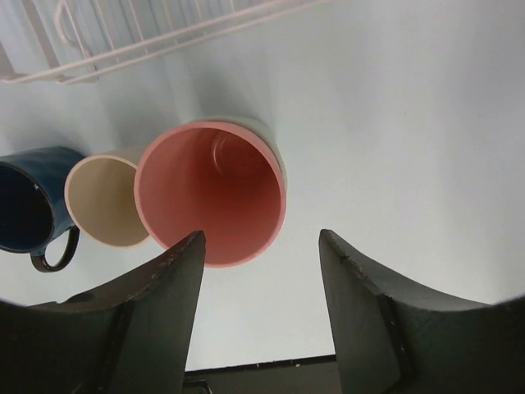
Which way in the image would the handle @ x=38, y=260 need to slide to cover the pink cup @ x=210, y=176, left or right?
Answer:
Right
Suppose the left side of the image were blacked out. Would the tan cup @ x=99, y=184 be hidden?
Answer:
Yes
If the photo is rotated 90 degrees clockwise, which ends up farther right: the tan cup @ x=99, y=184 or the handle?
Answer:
The tan cup
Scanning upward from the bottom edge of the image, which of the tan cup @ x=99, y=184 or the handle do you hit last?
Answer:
The tan cup
